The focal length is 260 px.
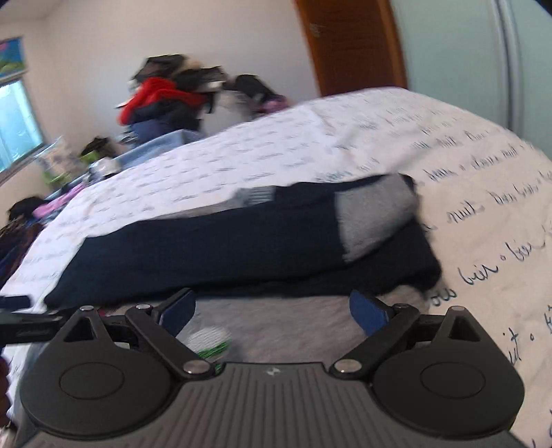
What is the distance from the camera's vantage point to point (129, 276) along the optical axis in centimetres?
24.1

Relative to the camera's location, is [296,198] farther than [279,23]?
No

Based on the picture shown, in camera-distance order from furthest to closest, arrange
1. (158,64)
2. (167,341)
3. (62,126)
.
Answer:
(62,126) → (158,64) → (167,341)

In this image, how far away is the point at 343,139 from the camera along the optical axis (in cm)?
37.1

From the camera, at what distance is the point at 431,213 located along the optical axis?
7.97 inches

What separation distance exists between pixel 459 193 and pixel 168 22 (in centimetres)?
270.6

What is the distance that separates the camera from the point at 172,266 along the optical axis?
9.28 inches

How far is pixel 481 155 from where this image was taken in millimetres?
237

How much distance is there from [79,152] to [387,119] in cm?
308.4

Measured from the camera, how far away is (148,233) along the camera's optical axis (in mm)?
292

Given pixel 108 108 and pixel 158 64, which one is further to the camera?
pixel 108 108

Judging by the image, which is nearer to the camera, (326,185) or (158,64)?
(326,185)

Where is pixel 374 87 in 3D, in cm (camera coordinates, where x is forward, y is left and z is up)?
(209.9, -99.0, 139.8)

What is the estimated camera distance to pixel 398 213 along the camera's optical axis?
7.10 inches

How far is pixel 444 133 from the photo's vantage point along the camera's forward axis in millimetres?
302

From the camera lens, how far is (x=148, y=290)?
221 mm

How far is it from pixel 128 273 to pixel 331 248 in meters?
0.21

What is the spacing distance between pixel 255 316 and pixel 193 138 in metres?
1.02

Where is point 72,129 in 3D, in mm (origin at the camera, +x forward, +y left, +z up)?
(2114, 2287, 1156)

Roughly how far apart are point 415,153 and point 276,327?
0.27 meters

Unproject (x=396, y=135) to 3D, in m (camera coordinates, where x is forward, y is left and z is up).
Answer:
(0.337, -0.184, 0.143)

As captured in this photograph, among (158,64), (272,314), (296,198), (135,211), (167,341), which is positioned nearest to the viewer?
(167,341)

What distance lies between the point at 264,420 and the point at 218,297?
16.6 centimetres
